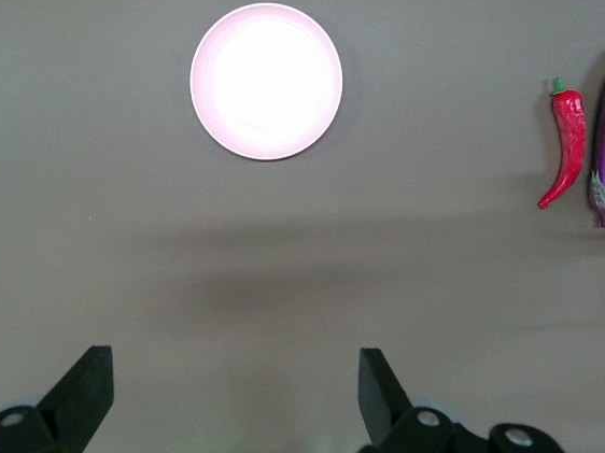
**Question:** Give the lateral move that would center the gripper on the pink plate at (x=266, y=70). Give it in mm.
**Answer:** 13 mm to the right

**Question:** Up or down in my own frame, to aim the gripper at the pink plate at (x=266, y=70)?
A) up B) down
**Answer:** A

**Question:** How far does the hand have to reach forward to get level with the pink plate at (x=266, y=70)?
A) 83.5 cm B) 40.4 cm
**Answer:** B

